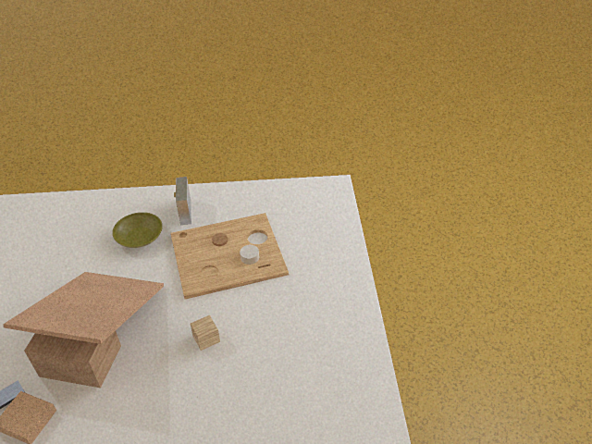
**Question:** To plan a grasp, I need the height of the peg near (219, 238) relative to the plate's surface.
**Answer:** 6 millimetres

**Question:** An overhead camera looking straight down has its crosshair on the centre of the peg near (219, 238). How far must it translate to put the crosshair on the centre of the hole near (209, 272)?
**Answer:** 86 millimetres

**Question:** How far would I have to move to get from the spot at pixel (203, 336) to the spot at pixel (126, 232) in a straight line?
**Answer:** 342 millimetres

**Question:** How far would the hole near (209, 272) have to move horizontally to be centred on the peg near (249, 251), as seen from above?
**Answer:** 85 millimetres

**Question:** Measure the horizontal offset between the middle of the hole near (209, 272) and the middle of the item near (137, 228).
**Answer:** 186 millimetres

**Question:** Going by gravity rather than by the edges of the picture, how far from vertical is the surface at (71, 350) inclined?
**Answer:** 90°

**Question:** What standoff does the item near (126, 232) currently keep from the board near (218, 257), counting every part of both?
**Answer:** 19 millimetres

